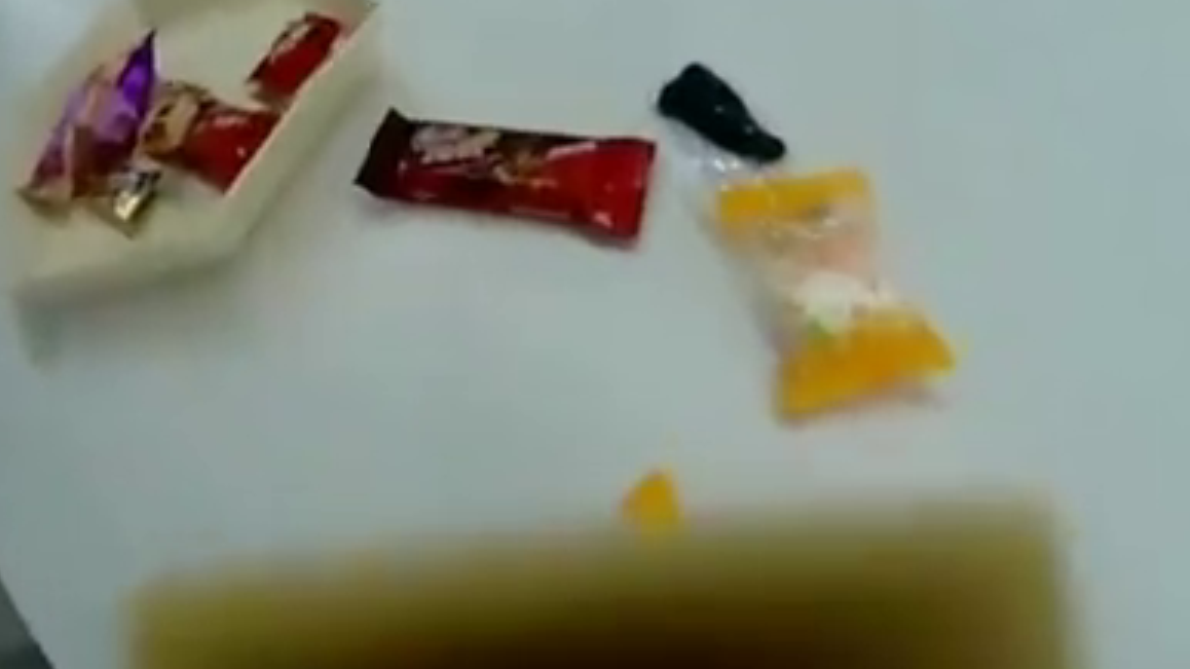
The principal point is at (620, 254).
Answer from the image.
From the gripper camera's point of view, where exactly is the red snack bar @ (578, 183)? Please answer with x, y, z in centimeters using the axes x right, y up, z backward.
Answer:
(-0.8, 2.6, -20.4)
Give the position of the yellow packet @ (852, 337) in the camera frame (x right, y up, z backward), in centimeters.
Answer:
(6.8, -2.0, -16.7)
